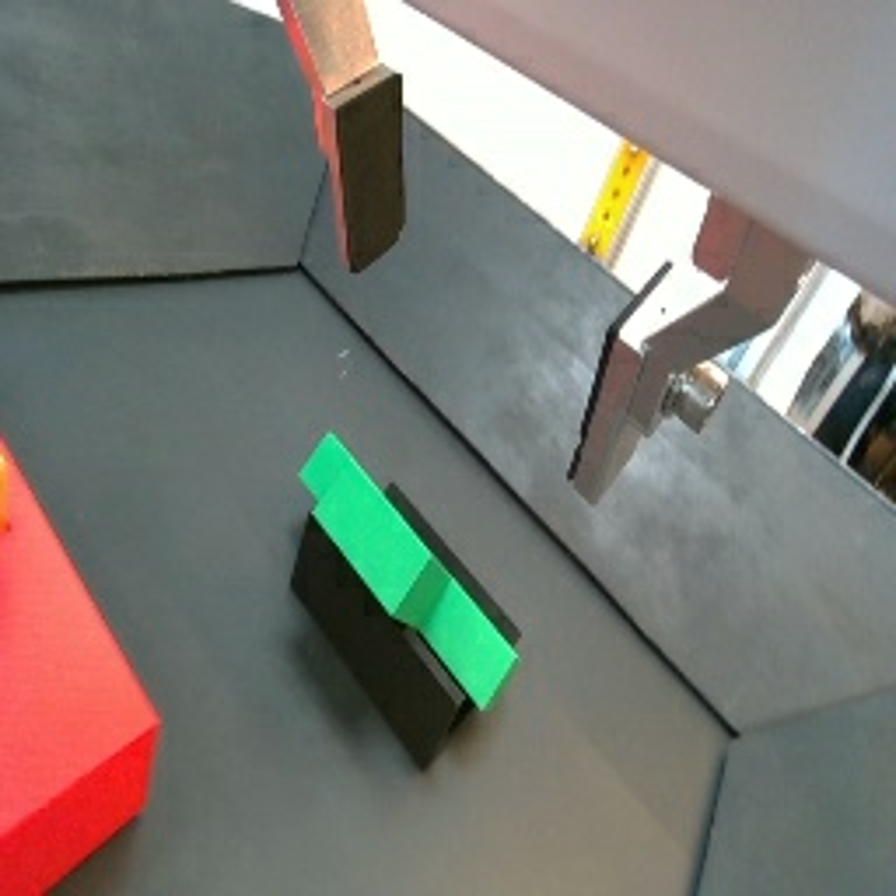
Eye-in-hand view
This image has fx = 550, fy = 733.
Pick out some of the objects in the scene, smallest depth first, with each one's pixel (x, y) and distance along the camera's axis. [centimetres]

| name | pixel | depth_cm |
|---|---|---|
| red box | [78, 733] | 19.5 |
| green and black block | [414, 628] | 31.3 |

